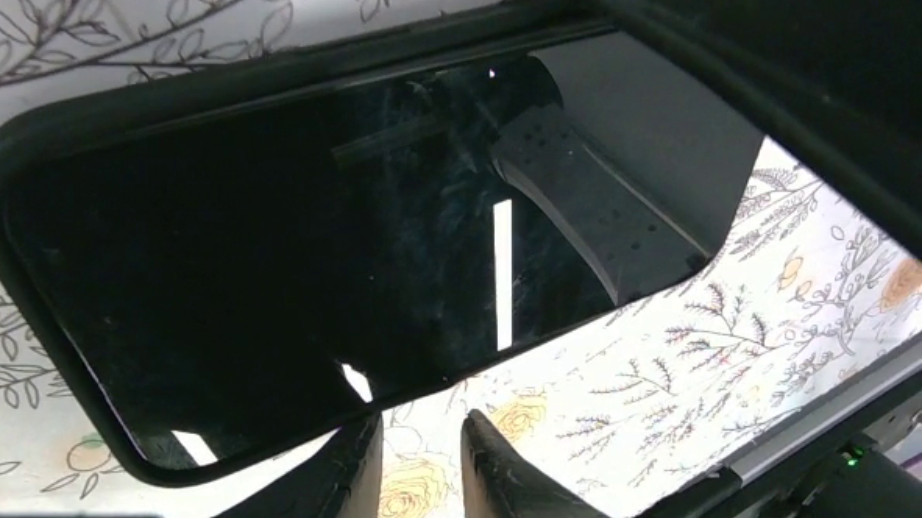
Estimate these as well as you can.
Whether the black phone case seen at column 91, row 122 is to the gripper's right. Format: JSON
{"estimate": false}

